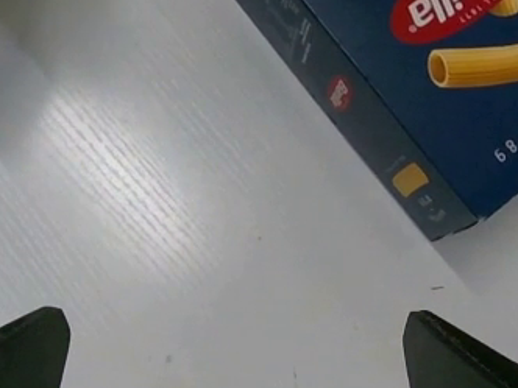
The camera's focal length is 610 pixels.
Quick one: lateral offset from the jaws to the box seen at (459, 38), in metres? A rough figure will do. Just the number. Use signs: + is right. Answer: +0.10
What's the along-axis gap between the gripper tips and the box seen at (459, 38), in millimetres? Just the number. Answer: 188
